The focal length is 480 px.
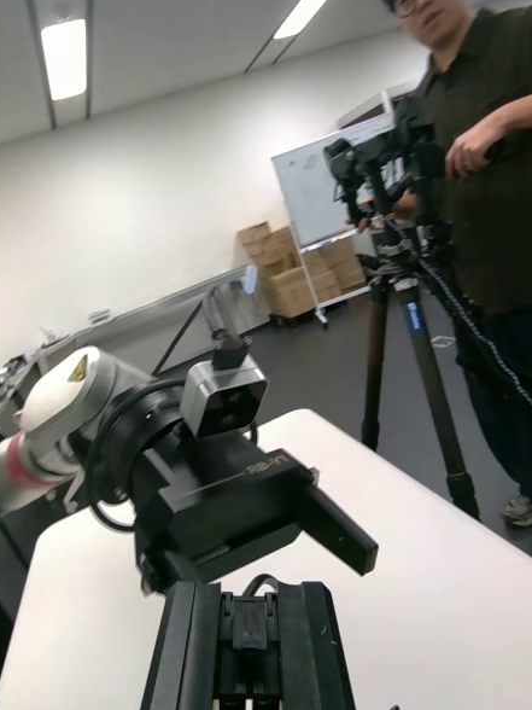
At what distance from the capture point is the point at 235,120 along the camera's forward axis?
5.09m

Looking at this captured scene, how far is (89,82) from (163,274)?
5.996 ft

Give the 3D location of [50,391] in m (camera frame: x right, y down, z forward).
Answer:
(-0.171, 0.029, 0.371)

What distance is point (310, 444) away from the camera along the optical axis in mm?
1061

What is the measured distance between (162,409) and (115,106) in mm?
5307

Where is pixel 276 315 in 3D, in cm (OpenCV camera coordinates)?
(12.4, -45.0, 549.9)

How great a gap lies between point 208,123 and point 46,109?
158.0cm

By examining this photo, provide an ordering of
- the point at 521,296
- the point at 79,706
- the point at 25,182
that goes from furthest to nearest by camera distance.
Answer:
1. the point at 25,182
2. the point at 521,296
3. the point at 79,706

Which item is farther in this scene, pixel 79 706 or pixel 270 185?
pixel 270 185

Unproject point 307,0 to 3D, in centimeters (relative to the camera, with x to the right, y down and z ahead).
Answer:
(35.8, -309.4, 417.8)

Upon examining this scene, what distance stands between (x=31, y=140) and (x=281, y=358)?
3207 millimetres

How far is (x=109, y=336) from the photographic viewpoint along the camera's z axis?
4948 millimetres

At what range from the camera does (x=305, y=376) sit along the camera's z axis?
3682mm

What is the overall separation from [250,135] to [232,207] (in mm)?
790

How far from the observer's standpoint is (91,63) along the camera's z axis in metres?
3.92

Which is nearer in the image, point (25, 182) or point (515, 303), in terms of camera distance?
point (515, 303)

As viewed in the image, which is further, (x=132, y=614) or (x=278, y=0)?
(x=278, y=0)

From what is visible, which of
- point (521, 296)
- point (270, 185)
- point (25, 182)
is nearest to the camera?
point (521, 296)

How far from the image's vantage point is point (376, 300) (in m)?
1.14

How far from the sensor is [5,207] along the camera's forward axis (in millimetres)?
4513

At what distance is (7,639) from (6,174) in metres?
4.18

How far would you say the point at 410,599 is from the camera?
0.58 meters

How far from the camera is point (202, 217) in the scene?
16.592ft
